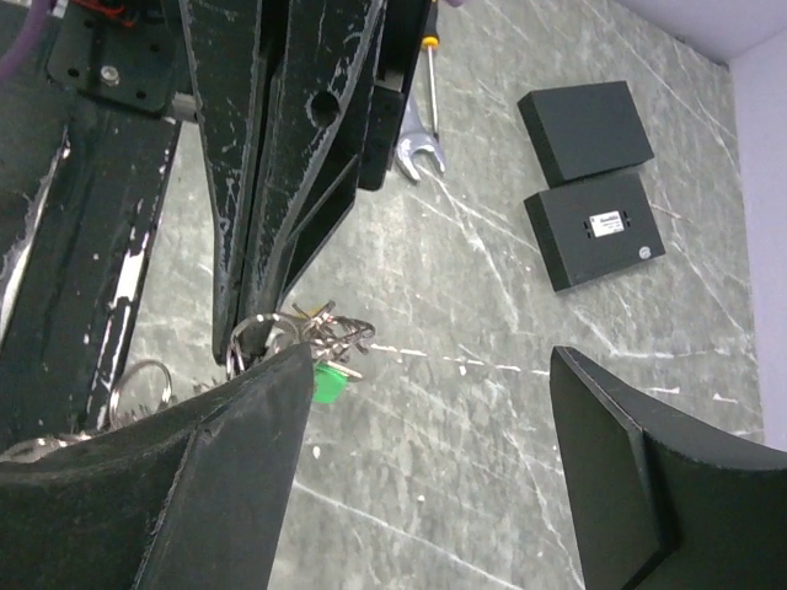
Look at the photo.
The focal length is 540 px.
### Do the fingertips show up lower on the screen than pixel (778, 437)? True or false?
false

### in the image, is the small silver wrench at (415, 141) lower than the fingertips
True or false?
false

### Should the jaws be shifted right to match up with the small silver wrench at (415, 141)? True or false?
false

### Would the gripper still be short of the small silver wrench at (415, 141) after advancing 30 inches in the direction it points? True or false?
false

